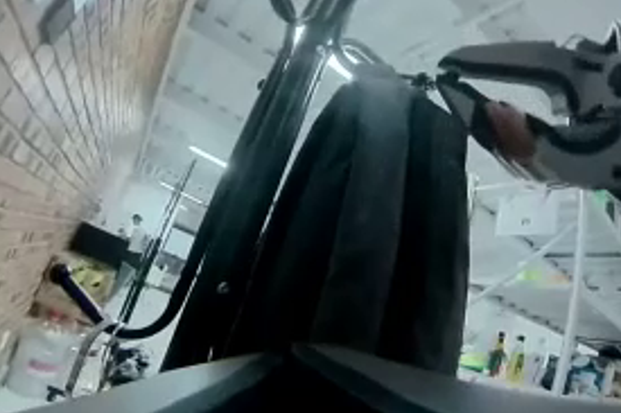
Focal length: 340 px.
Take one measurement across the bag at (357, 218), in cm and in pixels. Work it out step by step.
True span ≈ 11.4 cm
Edge pixels: (277, 212), (468, 228)
Apparent span = √((468 - 277)² + (228 - 212)²) = 192 px
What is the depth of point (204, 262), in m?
0.274
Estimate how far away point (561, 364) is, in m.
0.889
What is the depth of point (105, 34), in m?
0.892
